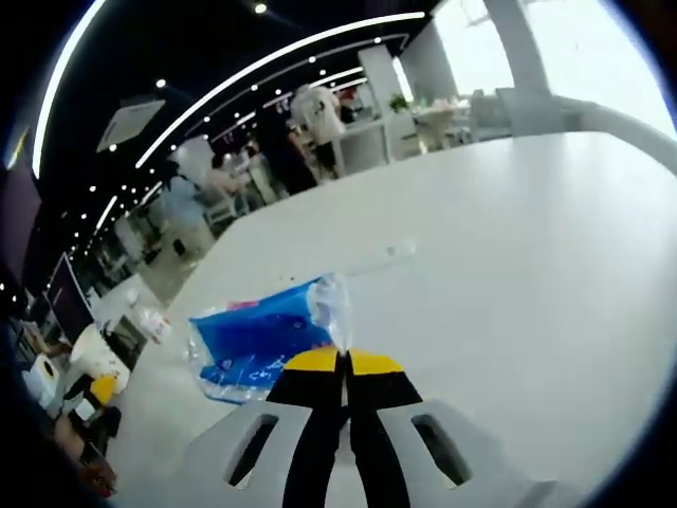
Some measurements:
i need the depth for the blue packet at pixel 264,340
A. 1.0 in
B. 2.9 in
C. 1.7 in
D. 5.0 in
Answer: D
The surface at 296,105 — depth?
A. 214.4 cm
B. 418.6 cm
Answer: A
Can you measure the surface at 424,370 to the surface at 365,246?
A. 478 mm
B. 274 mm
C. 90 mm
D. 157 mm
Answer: B
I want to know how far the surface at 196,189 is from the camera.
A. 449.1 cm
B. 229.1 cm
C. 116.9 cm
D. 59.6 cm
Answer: B
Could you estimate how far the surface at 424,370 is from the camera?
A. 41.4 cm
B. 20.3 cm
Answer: B
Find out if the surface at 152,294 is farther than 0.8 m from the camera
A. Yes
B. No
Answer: A
